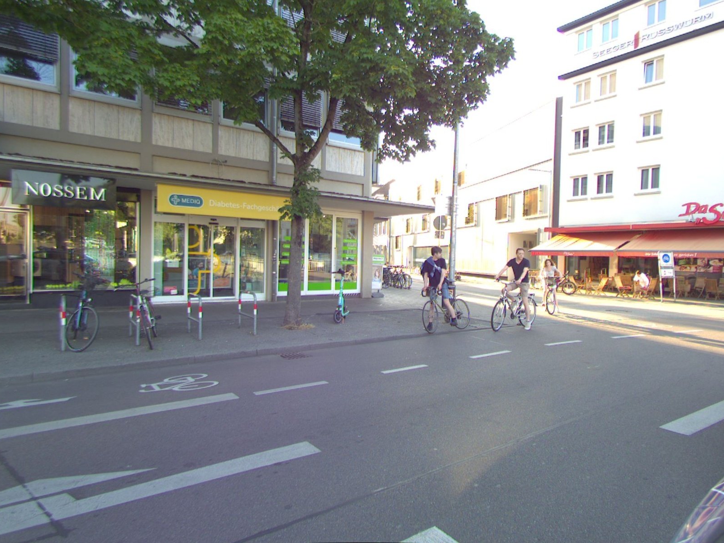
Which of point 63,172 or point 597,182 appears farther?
point 597,182

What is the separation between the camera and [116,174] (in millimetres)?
9981

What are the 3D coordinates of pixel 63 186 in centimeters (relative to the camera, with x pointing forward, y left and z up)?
(961, 638, 175)

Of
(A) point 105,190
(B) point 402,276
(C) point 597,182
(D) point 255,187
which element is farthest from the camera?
(C) point 597,182

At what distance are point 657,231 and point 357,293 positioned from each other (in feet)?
57.4

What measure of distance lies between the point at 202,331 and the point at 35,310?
16.7ft

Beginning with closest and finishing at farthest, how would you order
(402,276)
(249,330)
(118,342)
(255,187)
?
(118,342), (249,330), (255,187), (402,276)

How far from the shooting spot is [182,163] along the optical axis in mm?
12503

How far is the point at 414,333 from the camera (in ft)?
31.0

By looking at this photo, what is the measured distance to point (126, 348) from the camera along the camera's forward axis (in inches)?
284

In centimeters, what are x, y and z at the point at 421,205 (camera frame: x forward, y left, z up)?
(1512, -200, 214)

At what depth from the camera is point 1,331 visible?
26.7 ft

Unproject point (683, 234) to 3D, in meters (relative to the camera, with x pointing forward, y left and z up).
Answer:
(21.94, -15.82, 1.76)

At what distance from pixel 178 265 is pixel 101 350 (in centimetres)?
578

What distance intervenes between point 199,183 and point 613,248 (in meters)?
20.3

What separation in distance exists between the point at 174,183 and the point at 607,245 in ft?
69.8

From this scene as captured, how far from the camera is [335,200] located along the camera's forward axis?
13.8 meters

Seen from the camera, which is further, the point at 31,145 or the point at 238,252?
the point at 238,252

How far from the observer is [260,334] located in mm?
8725

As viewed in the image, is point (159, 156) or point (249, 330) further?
point (159, 156)

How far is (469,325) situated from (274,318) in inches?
183

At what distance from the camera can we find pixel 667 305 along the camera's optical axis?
1641 centimetres

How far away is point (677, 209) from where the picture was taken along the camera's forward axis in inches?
912
